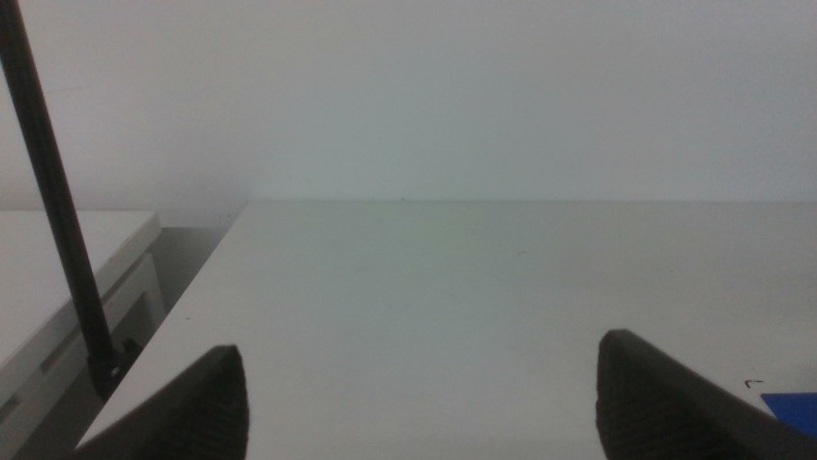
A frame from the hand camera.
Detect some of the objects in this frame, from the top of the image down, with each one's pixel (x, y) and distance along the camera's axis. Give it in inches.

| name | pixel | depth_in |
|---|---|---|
| black metal pole | [22, 78] | 15.0 |
| white side table | [392, 331] | 17.1 |
| white side table | [42, 349] | 17.1 |

